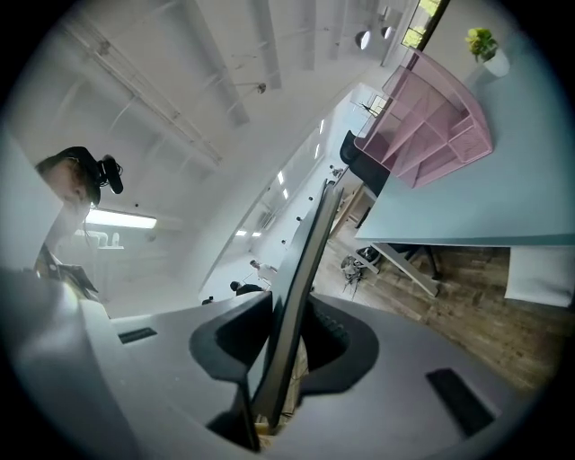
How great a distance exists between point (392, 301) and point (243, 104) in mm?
3867

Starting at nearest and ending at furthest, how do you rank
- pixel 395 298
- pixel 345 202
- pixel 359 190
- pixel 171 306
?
pixel 395 298, pixel 359 190, pixel 345 202, pixel 171 306

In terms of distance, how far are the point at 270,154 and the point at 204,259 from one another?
110.33 inches

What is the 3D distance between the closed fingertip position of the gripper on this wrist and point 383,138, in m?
0.567

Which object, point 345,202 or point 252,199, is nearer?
point 345,202

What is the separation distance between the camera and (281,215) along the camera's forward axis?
19.349 ft

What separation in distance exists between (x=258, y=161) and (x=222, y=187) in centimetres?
97.9

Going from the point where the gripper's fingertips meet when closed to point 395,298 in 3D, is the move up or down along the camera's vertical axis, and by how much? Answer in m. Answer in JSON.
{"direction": "down", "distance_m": 0.547}

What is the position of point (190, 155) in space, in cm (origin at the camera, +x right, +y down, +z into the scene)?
(-172.5, -126.9, 194.3)

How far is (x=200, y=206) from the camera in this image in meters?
2.742

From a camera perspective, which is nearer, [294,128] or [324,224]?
[324,224]

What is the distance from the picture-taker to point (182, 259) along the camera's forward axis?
109.72 inches

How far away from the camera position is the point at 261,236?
5.940 m

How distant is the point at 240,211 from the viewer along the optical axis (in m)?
2.791

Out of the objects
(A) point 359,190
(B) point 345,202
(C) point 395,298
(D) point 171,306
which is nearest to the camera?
(C) point 395,298

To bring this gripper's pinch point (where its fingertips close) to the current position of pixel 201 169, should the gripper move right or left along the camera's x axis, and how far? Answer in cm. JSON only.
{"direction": "left", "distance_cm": 180.2}

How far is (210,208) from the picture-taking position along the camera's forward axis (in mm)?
2771

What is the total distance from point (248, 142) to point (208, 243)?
2.467 metres

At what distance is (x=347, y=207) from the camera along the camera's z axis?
148.5 centimetres

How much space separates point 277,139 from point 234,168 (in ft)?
3.819

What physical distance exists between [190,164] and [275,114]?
226.7 centimetres

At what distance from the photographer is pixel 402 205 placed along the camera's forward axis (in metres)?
0.411

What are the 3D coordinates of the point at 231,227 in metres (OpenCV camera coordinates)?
(-1.216, 0.010, 2.781)

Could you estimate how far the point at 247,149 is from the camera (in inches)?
108.17

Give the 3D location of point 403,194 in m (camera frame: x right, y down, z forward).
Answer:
(0.458, -0.130, 0.434)

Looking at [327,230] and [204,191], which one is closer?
[327,230]

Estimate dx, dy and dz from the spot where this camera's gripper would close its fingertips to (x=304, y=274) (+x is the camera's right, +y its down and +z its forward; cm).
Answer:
(1.8, -2.1, -1.8)
